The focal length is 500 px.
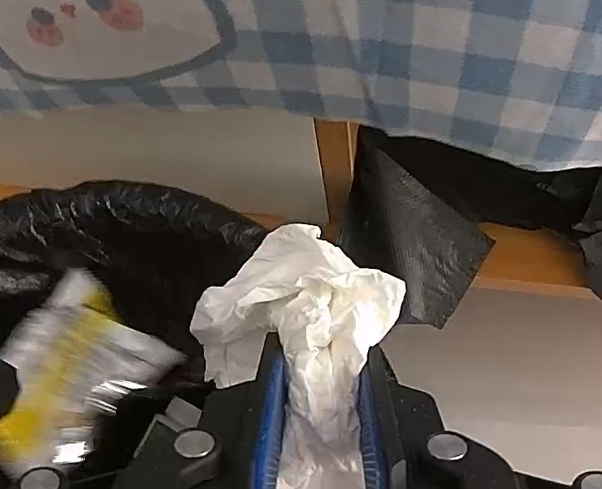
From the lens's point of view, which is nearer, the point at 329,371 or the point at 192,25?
the point at 329,371

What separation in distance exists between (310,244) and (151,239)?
123 mm

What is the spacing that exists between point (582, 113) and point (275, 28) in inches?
3.82

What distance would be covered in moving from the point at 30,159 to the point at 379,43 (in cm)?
27.9

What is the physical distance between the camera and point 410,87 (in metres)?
0.14

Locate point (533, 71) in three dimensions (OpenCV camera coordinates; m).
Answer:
(0.065, -0.049, 0.125)

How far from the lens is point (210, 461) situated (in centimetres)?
7.2

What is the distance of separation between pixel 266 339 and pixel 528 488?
63mm

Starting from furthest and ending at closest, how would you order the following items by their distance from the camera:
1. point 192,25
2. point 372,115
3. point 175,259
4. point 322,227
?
point 322,227 > point 175,259 > point 372,115 > point 192,25

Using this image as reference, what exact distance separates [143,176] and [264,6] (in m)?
0.19

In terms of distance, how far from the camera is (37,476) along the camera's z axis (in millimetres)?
66

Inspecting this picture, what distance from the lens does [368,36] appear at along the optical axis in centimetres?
13.0

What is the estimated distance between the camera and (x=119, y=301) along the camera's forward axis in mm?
276

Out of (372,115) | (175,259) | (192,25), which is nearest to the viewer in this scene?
(192,25)

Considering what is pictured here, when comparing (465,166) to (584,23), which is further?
(465,166)

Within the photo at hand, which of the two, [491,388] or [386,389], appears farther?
[491,388]

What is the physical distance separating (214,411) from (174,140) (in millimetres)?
196

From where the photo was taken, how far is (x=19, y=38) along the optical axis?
0.15m

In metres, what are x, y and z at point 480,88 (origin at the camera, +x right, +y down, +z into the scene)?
(0.053, -0.046, 0.137)

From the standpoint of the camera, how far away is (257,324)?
0.398ft

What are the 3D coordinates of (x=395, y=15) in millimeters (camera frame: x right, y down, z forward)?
(24, -61, 121)

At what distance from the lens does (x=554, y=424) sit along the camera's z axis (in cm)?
37.3

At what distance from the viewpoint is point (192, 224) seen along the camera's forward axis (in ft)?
0.68
